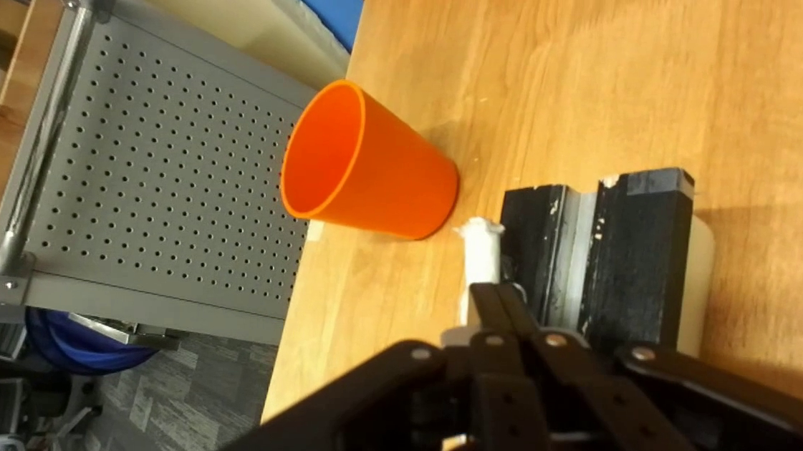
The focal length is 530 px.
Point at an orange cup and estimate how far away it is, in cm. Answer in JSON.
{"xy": [383, 165], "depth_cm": 26.7}
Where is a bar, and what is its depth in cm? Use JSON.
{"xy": [637, 263], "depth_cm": 16.1}
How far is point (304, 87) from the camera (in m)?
1.066
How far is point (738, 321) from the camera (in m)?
0.189
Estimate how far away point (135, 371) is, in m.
3.033
